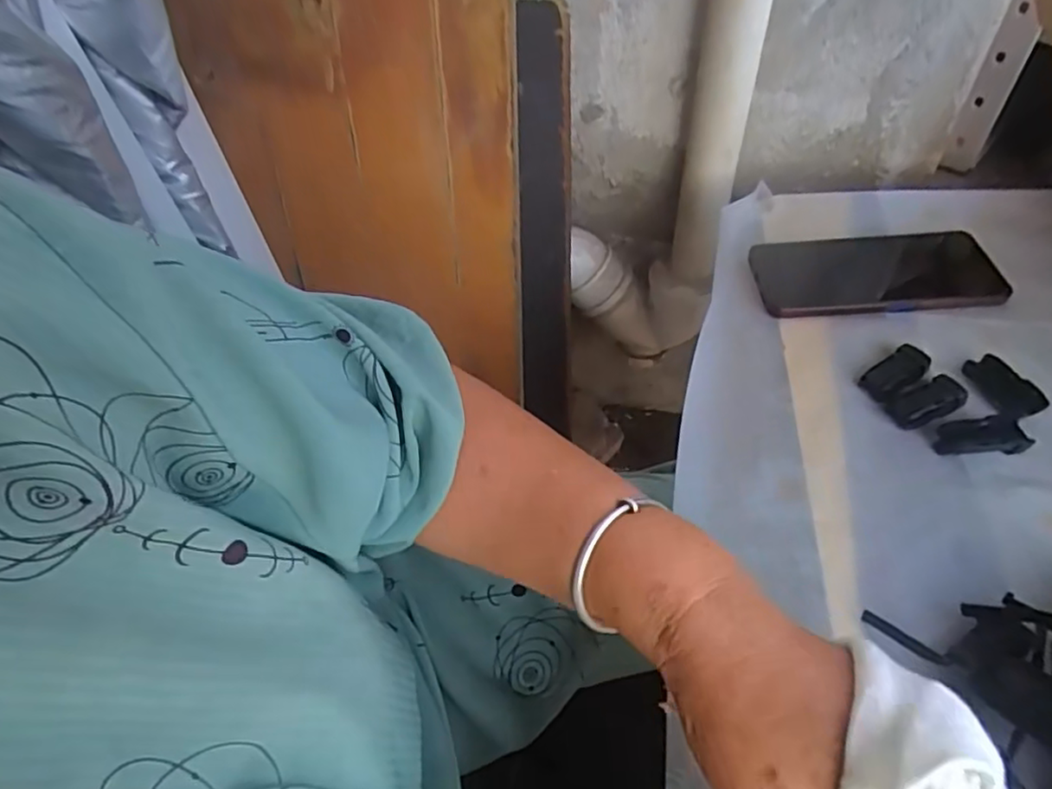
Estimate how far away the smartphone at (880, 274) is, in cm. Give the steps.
Edges: (756, 282), (996, 267)
Physical span parallel to the image plane ≈ 17.9 cm
Span in pixels = √((996 - 756)² + (282 - 267)²) = 240 px
Focal length ≈ 640 px
Distance from the camera = focal length × physical span / span in pixels = 640 × 17.9 / 240 = 47.7 cm
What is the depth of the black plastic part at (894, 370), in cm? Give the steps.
Edges: (868, 394), (924, 352)
Physical span parallel to the image plane ≈ 4.5 cm
Span in pixels = √((924 - 868)² + (394 - 352)²) = 70 px
Distance from the camera = focal length × physical span / span in pixels = 640 × 4.5 / 70 = 41.1 cm
